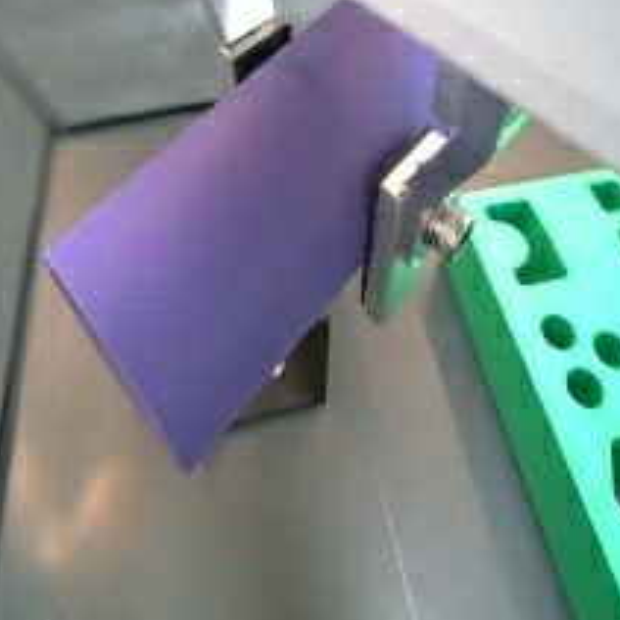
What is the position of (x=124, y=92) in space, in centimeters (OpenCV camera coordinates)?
(-19.3, -17.0, 47.1)

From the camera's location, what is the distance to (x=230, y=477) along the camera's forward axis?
11.83 inches

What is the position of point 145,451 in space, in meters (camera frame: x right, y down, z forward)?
(-0.112, 0.072, 0.309)

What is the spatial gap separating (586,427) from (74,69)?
0.506 m

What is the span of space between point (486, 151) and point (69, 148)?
0.470m

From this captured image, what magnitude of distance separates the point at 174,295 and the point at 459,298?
0.306 m

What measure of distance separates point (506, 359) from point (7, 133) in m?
0.463

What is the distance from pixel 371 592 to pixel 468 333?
0.540ft

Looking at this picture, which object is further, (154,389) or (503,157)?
(503,157)

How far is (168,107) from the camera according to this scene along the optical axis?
1.573ft

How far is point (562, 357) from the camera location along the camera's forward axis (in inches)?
11.23

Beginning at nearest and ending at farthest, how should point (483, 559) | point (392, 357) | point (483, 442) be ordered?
point (483, 559)
point (483, 442)
point (392, 357)

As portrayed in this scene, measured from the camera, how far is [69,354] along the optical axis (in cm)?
34.5

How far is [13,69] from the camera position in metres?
0.457

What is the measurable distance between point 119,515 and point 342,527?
0.142m

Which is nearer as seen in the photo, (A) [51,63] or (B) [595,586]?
(B) [595,586]

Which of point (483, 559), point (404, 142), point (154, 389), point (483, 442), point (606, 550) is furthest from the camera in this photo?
point (483, 442)

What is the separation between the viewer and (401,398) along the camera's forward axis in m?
0.329

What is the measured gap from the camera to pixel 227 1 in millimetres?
130

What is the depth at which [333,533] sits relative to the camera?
28.4 centimetres

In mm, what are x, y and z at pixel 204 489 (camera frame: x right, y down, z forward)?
(-69, 88, 296)

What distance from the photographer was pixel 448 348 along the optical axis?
0.349 m

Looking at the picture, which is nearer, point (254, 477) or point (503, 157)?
point (254, 477)
